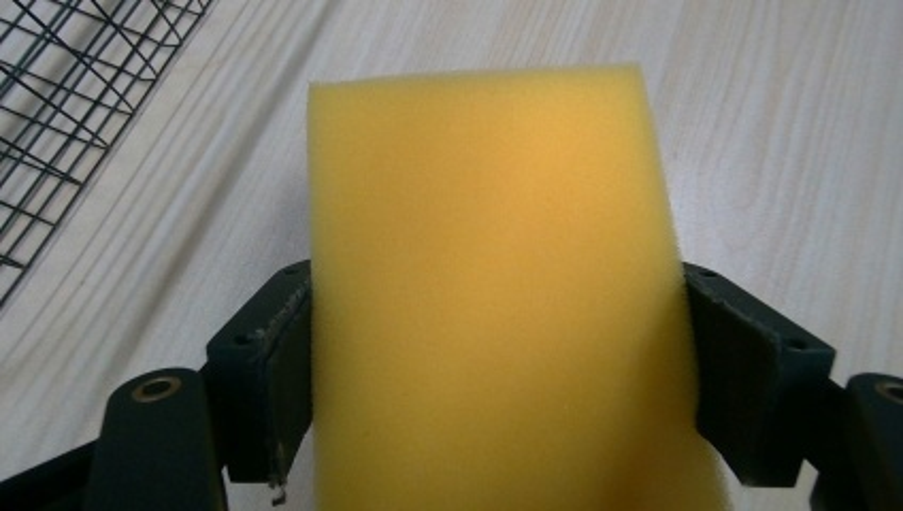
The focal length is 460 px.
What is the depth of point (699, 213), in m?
0.144
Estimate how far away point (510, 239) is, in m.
0.083
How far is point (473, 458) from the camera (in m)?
0.076
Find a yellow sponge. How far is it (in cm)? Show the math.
Location: (505, 377)
Edges: (316, 296), (682, 288)
Size in the image = sqrt((682 - 316)^2 + (296 - 288)^2) = 366 px
True size ≈ 6.7 cm
Depth = focal length * true size / size in the image = 460 * 6.7 / 366 = 8.4 cm
